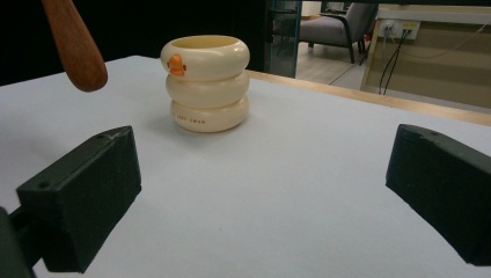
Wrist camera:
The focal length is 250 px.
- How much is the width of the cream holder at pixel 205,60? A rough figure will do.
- 96 mm.
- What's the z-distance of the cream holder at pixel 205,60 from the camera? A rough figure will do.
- 258 mm.
